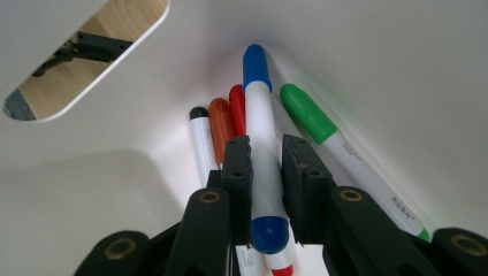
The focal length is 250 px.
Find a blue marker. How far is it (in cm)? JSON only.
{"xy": [269, 220], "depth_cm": 8.4}
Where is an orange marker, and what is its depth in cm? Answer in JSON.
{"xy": [219, 110], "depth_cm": 17.6}
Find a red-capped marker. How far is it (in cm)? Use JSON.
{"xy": [236, 94], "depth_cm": 17.7}
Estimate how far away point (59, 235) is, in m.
0.130
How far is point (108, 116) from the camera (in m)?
0.142
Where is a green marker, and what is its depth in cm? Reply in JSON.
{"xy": [304, 110], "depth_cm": 16.7}
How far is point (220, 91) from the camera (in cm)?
18.7
